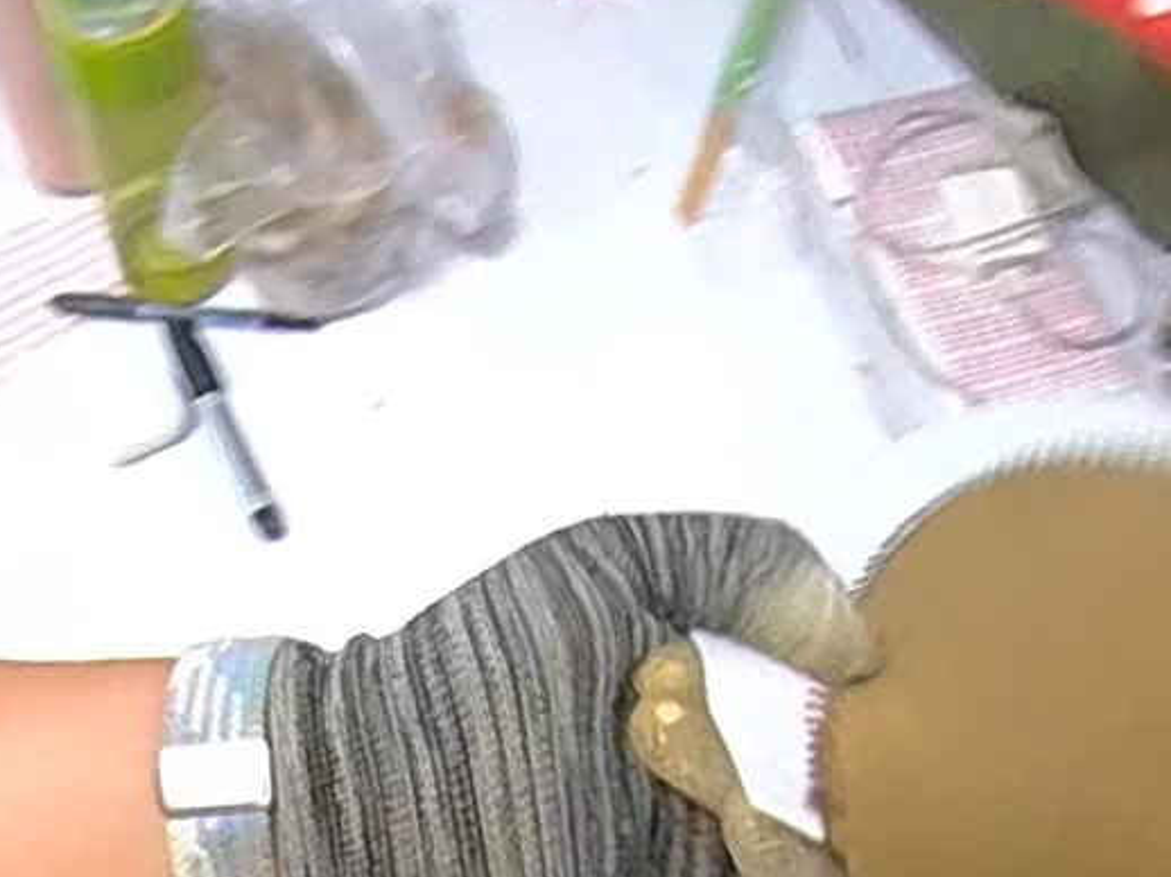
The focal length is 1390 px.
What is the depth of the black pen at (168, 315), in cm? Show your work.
Opposite edges: (47, 303), (323, 323)
True size parallel to the image plane ≈ 14.9 cm
Size in the image = √((323 − 47)² + (323 − 303)²) = 277 px
Depth = focal length × true size ÷ size in the image = 1390 × 14.9 ÷ 277 = 74.8 cm
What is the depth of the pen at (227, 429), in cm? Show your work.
Opposite edges: (172, 320), (272, 544)
True size parallel to the image plane ≈ 12.6 cm
Size in the image = √((272 − 172)² + (544 − 320)²) = 245 px
Depth = focal length × true size ÷ size in the image = 1390 × 12.6 ÷ 245 = 71.5 cm
